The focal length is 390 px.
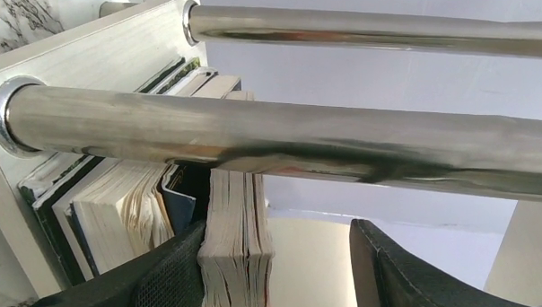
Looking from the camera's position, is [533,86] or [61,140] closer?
[61,140]

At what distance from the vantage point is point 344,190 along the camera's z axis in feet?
2.546

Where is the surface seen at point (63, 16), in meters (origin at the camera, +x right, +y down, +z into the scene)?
(-0.131, -0.086, 0.261)

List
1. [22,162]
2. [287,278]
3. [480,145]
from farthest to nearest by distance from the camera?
[287,278] > [22,162] > [480,145]

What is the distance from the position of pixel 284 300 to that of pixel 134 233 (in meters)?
0.454

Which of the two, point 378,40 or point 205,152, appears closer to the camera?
point 205,152

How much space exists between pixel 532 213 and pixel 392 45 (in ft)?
0.583

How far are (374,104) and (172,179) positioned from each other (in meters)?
0.344

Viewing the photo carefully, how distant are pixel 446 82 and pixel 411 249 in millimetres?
555

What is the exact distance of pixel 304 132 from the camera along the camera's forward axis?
0.124m

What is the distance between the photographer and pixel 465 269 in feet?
2.678

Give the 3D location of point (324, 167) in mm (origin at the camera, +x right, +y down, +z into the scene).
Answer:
(18, 5, 126)

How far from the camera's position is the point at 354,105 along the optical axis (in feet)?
1.502

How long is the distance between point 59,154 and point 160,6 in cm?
12.5

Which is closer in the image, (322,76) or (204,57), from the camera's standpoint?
(204,57)

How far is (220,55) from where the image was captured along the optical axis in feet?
1.425

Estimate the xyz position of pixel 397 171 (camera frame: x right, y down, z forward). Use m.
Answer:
(0.040, 0.006, 0.121)

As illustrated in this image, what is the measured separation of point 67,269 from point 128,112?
0.077 m

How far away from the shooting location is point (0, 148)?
0.147 meters

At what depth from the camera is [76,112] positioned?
0.466ft

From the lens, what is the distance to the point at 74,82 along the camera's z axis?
18.0cm

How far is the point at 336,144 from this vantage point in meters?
0.122

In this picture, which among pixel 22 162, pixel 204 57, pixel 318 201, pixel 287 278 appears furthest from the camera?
pixel 318 201
